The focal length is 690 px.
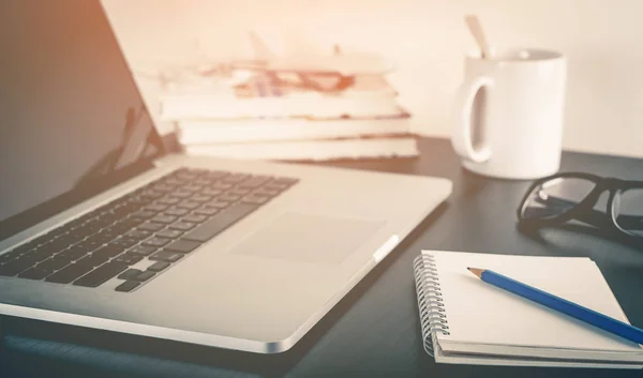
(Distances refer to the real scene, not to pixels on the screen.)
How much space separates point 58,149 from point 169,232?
0.70 ft

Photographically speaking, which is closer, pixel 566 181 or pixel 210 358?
pixel 210 358

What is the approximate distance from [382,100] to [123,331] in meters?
0.50

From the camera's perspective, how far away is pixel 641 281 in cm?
58

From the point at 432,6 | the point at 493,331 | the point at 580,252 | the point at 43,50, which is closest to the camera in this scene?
the point at 493,331

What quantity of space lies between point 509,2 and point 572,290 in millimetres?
534

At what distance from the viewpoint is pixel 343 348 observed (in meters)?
0.49

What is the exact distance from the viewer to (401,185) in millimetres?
778

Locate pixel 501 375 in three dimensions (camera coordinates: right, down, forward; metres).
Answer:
(0.12, 0.12, 0.45)

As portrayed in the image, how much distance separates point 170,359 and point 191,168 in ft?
1.39

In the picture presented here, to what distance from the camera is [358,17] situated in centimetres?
105

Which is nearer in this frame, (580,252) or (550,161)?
(580,252)

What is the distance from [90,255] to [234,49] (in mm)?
609

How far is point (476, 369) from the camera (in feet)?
1.49

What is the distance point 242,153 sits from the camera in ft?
3.06

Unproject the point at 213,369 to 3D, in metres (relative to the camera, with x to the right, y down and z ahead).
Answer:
(-0.07, 0.12, 0.47)

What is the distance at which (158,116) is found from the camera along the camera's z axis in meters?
1.16

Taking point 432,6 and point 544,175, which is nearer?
point 544,175

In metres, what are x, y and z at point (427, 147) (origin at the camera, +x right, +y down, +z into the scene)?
(0.15, -0.06, 1.00)

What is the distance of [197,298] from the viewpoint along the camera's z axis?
1.72ft

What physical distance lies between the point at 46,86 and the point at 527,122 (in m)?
0.56

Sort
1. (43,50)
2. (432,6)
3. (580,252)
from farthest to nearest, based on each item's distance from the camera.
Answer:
(432,6) → (43,50) → (580,252)

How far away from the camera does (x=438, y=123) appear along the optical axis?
3.46 feet
